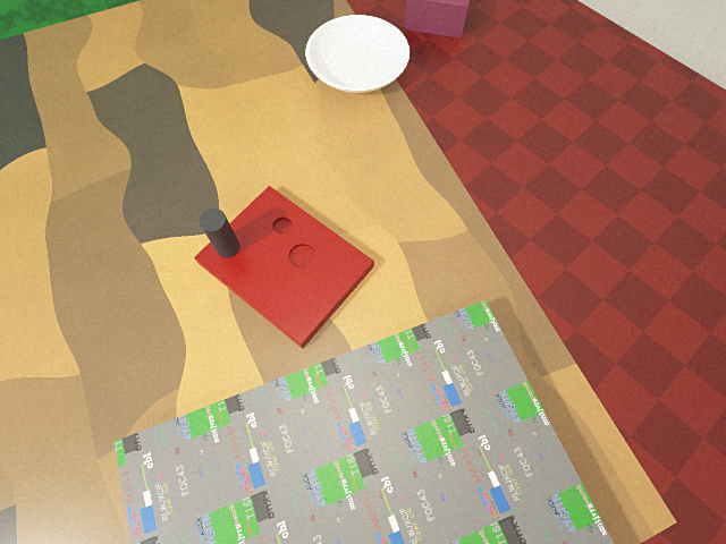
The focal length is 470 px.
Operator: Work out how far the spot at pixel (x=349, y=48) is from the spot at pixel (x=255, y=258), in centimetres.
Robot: 21.6
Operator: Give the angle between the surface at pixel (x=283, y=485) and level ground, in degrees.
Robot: 0
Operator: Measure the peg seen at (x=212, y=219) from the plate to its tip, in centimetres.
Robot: 3.8
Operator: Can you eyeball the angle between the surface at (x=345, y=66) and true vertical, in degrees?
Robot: 90
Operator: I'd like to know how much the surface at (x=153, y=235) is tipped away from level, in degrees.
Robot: 0
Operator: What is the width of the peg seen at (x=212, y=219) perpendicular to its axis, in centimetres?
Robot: 1.6
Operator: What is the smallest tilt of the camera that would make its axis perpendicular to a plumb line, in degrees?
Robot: 66
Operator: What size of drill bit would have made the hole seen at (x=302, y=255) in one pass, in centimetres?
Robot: 1.8
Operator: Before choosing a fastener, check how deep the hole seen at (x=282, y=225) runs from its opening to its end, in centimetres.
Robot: 0.4
